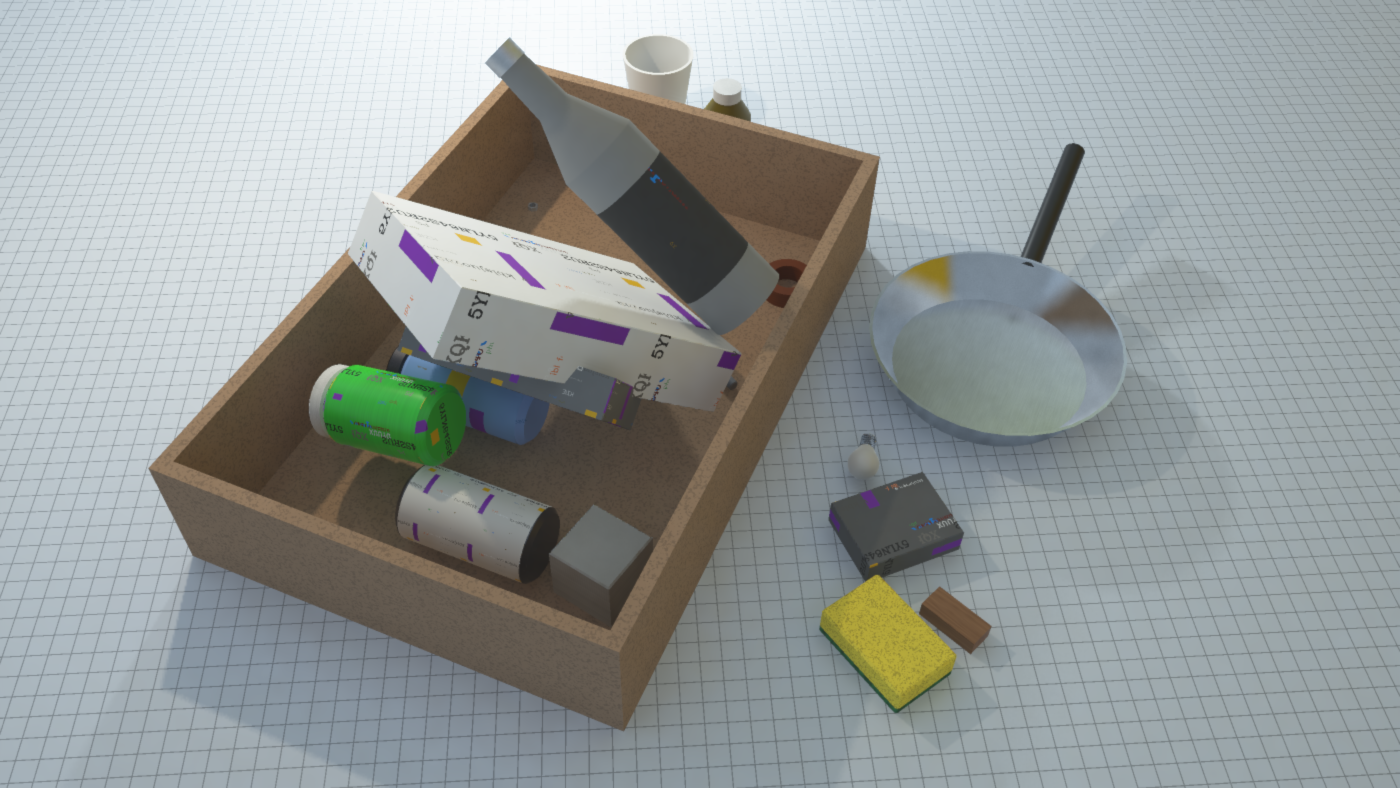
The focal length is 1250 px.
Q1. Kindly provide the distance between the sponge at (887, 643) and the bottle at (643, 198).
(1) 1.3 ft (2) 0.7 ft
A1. 1

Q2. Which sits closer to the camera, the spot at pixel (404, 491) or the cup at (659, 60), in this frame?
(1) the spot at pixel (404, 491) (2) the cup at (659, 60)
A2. 1

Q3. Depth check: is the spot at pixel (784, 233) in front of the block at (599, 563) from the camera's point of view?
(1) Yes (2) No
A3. 2

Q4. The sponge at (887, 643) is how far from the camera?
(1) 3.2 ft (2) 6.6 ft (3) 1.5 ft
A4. 1

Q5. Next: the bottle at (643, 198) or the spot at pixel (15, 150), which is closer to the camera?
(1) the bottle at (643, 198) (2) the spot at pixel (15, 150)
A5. 1

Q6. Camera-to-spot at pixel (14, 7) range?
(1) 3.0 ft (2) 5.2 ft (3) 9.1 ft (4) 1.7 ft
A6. 2

